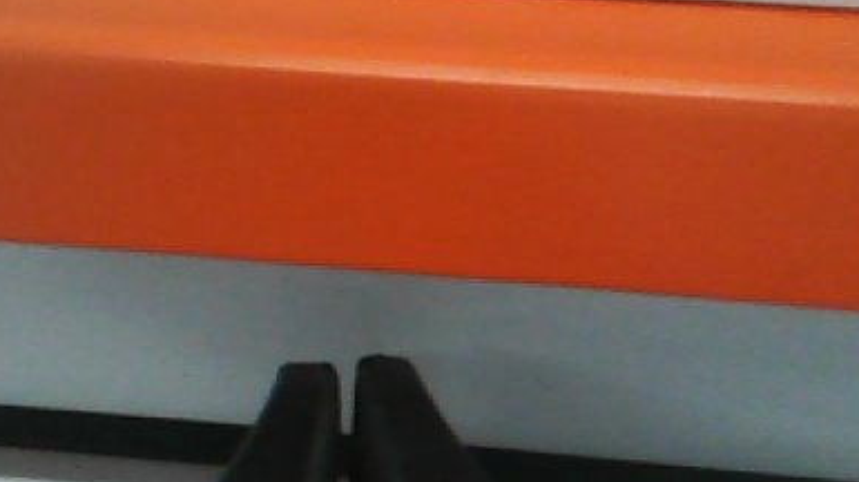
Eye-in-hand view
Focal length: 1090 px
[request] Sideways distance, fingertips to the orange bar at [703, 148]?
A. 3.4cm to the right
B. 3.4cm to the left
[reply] A
